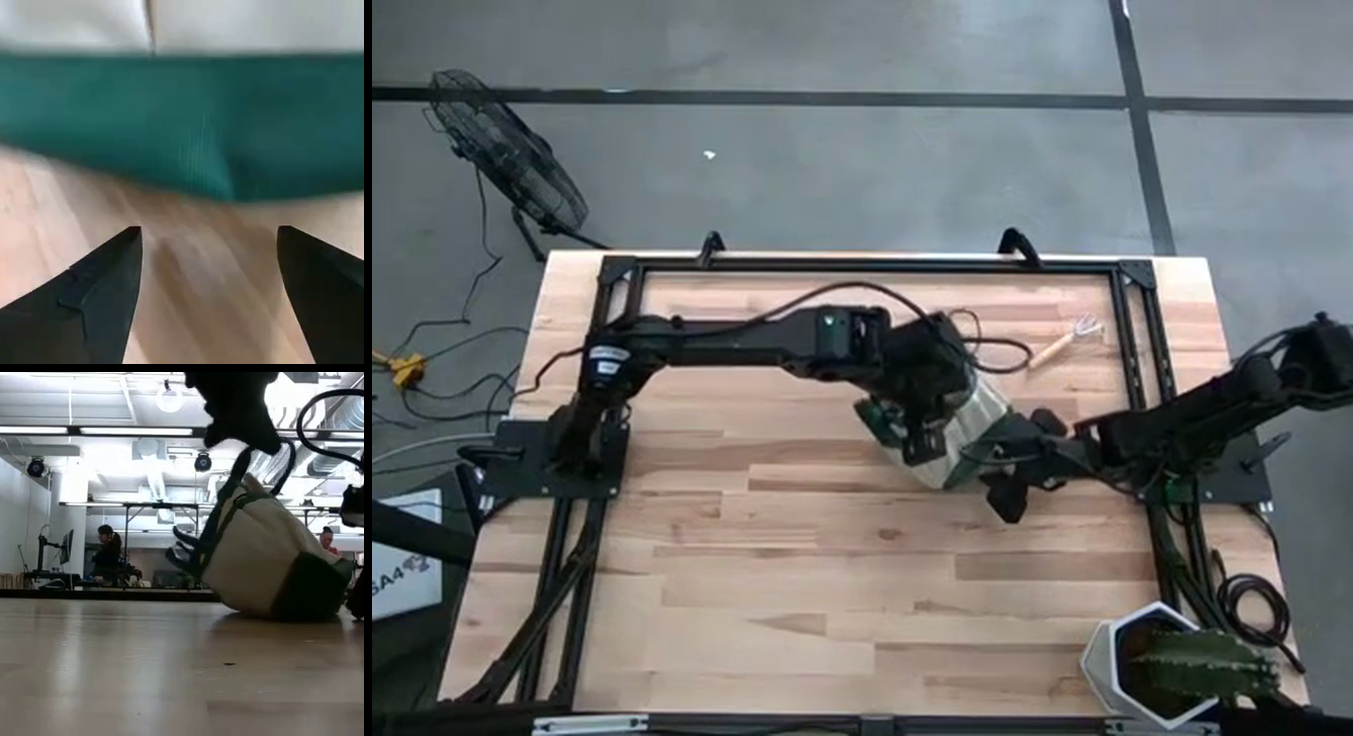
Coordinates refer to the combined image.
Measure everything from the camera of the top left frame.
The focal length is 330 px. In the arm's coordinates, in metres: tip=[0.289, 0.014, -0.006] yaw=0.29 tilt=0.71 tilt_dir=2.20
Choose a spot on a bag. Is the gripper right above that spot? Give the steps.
Bag: pixel (188, 120)
Where the gripper would land: (220, 240)
Offset right in the picture ~ -0.008 m
Offset up in the picture ~ 0.042 m
Picture right, in the arm's axes = (cos(yaw), sin(yaw)) = (cos(0.29), sin(0.29)) = (0.958, 0.286)
Picture up, in the arm's axes = (-sin(yaw), cos(yaw)) = (-0.286, 0.958)
Move = offset right * picture right + offset up * picture up = -0.008 * (0.958, 0.286) + 0.042 * (-0.286, 0.958) = (-0.020, 0.038) m
Goal = tip + move = (0.289, 0.014) + (-0.020, 0.038) = (0.269, 0.052) m
Distance to move = sqrt((-0.020)**2 + 0.038**2) = 0.043 m
Lined up (within 0.02 m)? 0.043 >= 0.02, so no
